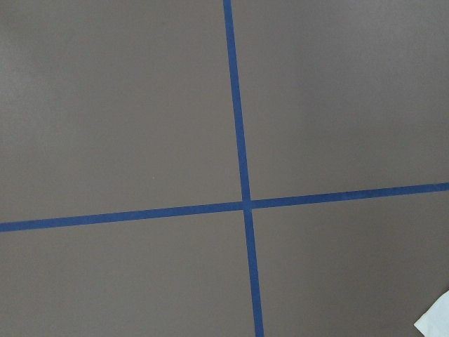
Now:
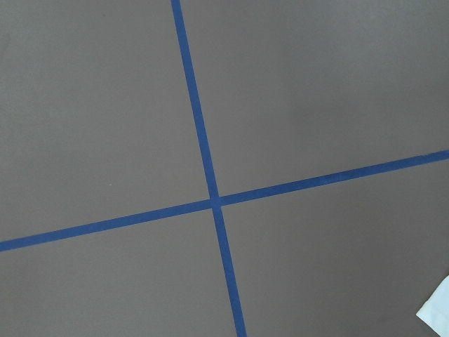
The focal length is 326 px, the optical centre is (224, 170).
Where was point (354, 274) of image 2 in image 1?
[363, 282]
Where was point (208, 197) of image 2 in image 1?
[240, 199]
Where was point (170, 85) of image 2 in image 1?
[217, 94]
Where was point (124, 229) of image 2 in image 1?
[162, 220]
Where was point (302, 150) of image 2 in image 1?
[329, 167]
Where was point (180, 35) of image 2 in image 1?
[230, 49]
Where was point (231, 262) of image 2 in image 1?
[255, 260]
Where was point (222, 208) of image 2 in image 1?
[252, 210]
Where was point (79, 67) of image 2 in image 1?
[135, 67]
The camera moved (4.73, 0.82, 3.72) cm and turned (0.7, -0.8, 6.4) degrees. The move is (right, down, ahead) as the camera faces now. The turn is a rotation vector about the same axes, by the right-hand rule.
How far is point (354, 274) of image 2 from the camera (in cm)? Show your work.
Same point in image 1: (363, 282)
Lens distortion: small
Without the rotation = (363, 282) rotated by (-0.7, 0.8, -6.4) degrees = (381, 271)
Parallax in x = 381 - 354 = 27 px
Pixels from centre = 381 - 224 = 157 px
Depth = (focal length × move right - pixels from centre × move ahead) / parallax = (326 × 4.73 - 157 × 3.72) / 27 = (1541.98 - 584.04) / 27 = 957.94 / 27 = 35.5 cm
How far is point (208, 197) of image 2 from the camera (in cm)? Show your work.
Same point in image 1: (240, 199)
Lens distortion: small
Without the rotation = (240, 199) rotated by (-0.7, 0.8, -6.4) degrees = (248, 201)
Parallax in x = 248 - 208 = 40 px
Pixels from centre = 248 - 224 = 24 px
Depth = (focal length × move right - pixels from centre × move ahead) / parallax = (326 × 4.73 - 24 × 3.72) / 40 = (1541.98 - 89.28) / 40 = 1452.7 / 40 = 36.3 cm
